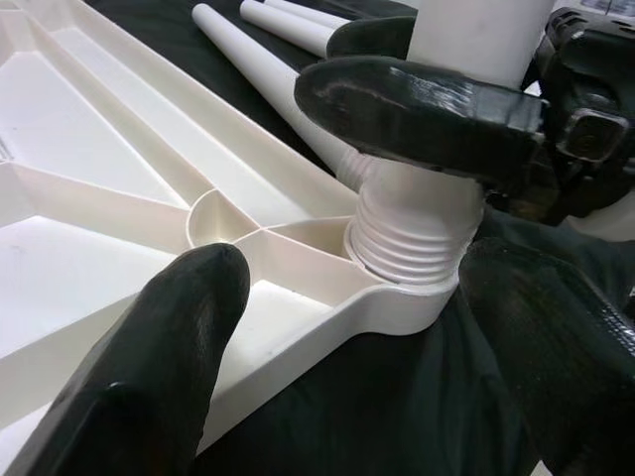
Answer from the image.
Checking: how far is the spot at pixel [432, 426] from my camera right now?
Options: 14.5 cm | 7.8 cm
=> 14.5 cm
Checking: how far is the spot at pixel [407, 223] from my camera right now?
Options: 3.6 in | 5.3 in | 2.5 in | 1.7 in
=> 5.3 in
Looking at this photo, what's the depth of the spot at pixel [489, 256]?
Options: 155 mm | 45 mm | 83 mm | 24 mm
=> 83 mm
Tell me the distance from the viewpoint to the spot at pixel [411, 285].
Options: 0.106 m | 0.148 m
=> 0.148 m
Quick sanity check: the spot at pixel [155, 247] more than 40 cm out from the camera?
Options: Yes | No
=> No
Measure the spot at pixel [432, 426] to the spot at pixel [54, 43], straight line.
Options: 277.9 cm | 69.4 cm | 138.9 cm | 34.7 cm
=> 34.7 cm
